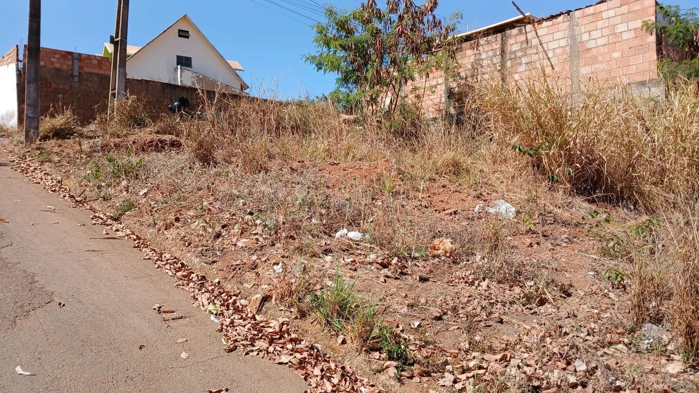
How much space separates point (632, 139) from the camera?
240 inches

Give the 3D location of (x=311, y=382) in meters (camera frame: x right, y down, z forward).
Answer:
(-0.23, 1.12, 3.07)

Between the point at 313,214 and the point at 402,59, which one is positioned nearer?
the point at 313,214

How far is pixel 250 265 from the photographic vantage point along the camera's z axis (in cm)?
441

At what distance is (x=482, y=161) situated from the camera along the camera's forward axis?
7098 mm

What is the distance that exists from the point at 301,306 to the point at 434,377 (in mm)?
1109

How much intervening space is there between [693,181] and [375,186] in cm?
357

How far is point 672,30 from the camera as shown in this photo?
8062mm

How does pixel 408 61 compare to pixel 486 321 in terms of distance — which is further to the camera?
pixel 408 61

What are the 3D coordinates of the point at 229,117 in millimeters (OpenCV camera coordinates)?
(-1952, -1294, 8266)

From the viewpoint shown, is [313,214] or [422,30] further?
[422,30]

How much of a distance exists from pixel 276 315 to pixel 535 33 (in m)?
8.08

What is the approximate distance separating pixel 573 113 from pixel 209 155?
4.77 metres

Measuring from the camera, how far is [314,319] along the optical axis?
3.59m

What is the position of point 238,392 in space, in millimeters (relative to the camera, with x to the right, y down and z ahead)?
(-641, 1134, 2939)

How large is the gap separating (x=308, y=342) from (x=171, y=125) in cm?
725

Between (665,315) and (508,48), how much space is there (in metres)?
7.68

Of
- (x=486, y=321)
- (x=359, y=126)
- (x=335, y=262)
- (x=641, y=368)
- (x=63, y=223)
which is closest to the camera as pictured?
(x=641, y=368)

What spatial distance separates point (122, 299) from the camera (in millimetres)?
3895

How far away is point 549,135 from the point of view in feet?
20.5

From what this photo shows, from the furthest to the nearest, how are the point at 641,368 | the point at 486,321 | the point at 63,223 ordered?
the point at 63,223
the point at 486,321
the point at 641,368

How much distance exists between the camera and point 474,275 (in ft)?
13.7

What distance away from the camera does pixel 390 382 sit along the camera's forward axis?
2979mm
